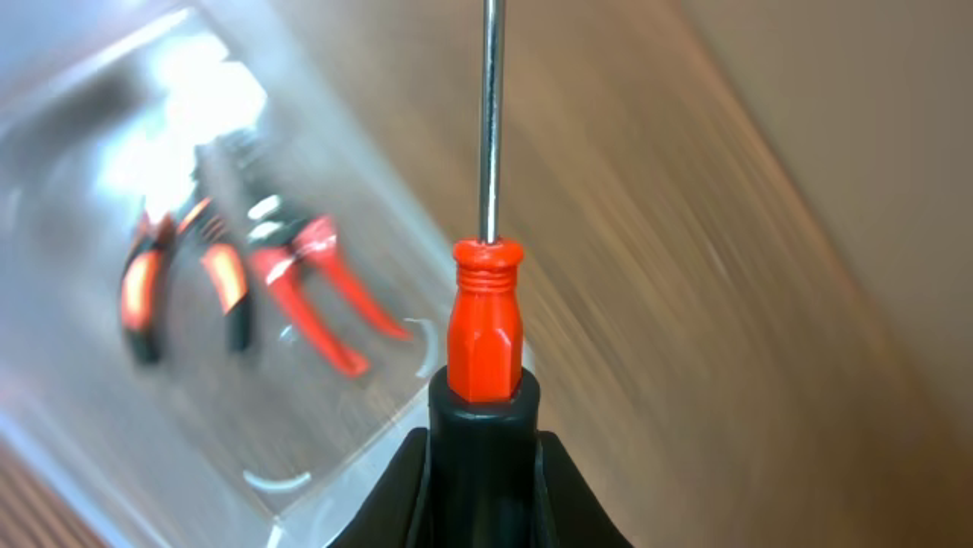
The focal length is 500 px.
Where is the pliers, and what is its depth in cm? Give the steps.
Position in the image: (292, 236)
Endpoints: (260, 278), (333, 223)
Size in the image = √((333 − 260)² + (278 − 223)²) = 91 px
True size ≈ 5.6 cm
Distance from the camera = focal length × true size / size in the image = 500 × 5.6 / 91 = 30.8 cm
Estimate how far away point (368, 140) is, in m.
0.33
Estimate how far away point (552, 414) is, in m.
0.35
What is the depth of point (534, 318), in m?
0.35
